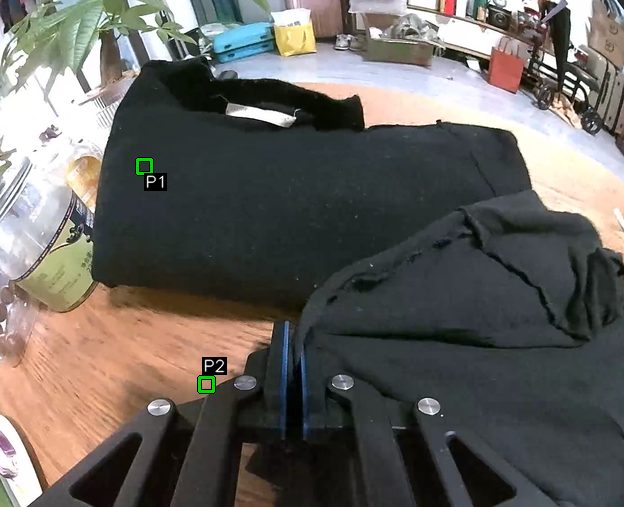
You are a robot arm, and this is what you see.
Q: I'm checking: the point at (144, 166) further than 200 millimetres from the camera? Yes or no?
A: no
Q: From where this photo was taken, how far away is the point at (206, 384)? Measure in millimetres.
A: Along the camera's viewing axis, the point at (206, 384) is 137 millimetres out.
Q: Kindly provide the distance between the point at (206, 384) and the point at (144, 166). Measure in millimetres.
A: The actual distance between the point at (206, 384) and the point at (144, 166) is close to 138 millimetres.
